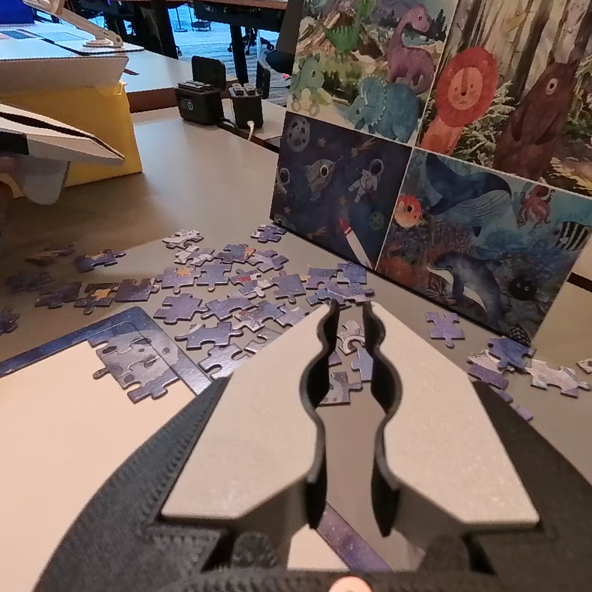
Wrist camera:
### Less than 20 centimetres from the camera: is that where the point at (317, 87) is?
no

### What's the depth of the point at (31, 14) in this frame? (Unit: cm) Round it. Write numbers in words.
one hundred eighty-two centimetres

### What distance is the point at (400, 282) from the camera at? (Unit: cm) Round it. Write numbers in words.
thirty-four centimetres

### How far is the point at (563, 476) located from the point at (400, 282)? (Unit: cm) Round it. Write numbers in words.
twenty-nine centimetres

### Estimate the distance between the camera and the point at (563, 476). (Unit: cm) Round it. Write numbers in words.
six centimetres

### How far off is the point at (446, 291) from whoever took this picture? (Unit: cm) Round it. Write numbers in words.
thirty-one centimetres

